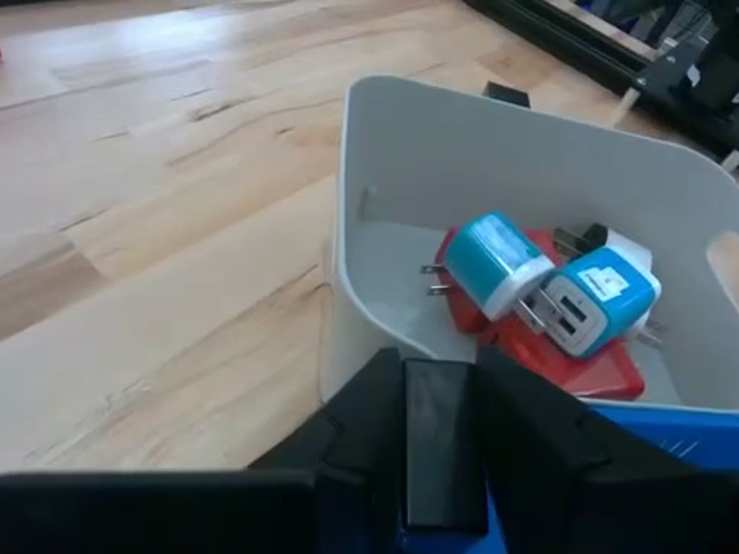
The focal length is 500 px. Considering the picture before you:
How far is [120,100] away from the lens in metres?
0.292

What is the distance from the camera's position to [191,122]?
29.6 centimetres

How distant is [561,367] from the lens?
20.0 centimetres

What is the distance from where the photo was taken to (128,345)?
198mm

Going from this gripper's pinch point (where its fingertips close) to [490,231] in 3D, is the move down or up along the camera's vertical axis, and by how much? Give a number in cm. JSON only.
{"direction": "up", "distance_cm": 3.9}

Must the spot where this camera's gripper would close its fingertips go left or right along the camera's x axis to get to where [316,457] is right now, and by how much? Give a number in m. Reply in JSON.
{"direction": "left", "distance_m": 0.022}

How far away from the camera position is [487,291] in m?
0.202

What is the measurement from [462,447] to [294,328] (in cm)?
14.2

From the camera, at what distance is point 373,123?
0.224 m

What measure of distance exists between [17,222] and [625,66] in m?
0.521

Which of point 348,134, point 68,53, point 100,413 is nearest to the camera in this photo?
point 100,413

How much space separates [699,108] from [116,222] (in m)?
0.482

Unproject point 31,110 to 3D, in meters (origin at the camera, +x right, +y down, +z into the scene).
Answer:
(-0.178, -0.088, 0.271)

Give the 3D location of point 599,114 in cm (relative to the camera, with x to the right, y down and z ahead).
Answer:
(20.8, -14.7, 43.9)

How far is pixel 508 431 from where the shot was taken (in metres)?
0.076

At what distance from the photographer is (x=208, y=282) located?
226 mm

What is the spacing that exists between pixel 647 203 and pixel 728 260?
0.433 feet

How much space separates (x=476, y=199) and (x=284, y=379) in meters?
0.137

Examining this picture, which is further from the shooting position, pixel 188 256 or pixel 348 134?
pixel 188 256

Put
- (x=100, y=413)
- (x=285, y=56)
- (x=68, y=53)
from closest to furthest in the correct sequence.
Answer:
(x=100, y=413) → (x=68, y=53) → (x=285, y=56)

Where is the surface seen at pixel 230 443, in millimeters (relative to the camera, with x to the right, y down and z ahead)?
(-50, 61, 182)

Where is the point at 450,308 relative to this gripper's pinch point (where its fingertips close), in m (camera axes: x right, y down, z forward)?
(0.024, -0.005, 0.135)

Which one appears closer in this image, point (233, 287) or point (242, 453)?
point (242, 453)

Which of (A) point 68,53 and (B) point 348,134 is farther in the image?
(A) point 68,53

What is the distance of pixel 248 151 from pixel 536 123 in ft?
0.523

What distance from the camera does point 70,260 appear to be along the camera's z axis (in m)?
0.217

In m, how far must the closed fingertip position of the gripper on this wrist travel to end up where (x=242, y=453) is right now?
0.105
